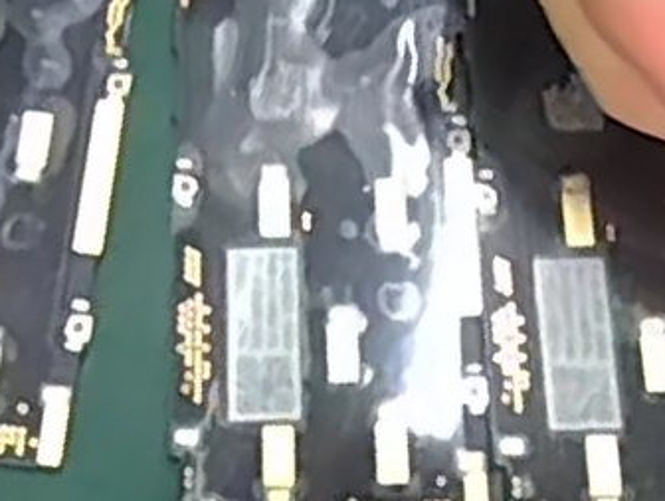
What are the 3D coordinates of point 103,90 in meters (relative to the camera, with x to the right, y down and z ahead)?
(-0.035, -0.024, 0.212)

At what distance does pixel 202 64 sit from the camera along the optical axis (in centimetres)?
21.5

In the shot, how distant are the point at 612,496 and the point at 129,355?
70 mm

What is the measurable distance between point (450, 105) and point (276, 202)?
0.031 metres

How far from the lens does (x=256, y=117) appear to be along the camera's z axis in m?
0.211

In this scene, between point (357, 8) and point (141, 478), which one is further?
point (357, 8)

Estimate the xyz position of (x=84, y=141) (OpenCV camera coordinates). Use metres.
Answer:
(-0.037, -0.016, 0.210)

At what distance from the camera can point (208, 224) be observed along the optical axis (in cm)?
20.6

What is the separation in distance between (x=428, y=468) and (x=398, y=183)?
0.042 m

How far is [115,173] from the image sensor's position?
0.684ft

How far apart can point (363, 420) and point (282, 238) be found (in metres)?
0.029

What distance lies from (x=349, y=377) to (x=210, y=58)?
5.4 cm

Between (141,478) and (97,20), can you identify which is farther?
(97,20)

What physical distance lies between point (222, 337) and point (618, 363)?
0.057 metres

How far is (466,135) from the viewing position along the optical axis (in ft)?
0.693

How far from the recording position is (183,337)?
20.1 cm

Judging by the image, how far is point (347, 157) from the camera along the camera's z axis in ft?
0.687

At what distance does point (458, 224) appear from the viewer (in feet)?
0.678

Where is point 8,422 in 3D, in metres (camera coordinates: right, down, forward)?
(-0.045, 0.024, 0.196)

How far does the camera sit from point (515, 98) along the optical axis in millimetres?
215
